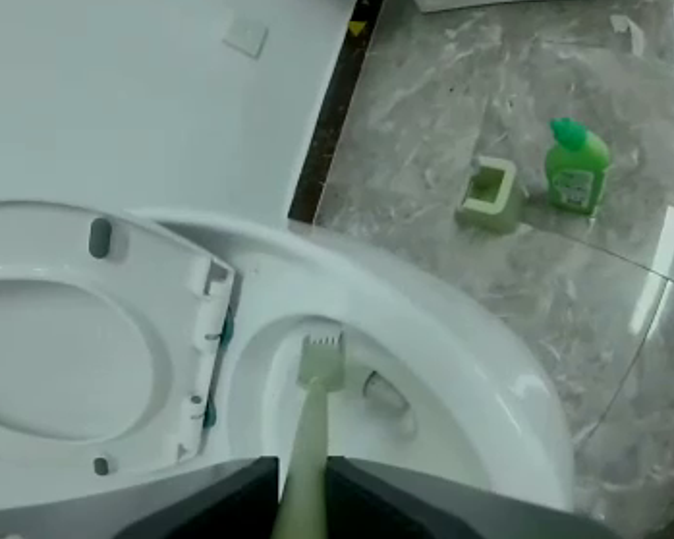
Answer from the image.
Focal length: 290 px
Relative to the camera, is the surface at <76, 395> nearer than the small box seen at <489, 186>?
Yep
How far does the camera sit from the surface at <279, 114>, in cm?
67.5
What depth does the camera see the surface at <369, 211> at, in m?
0.714
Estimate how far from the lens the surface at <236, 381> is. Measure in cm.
33.9
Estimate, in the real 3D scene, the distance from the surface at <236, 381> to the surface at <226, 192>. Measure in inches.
18.6
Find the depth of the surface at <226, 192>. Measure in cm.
65.3
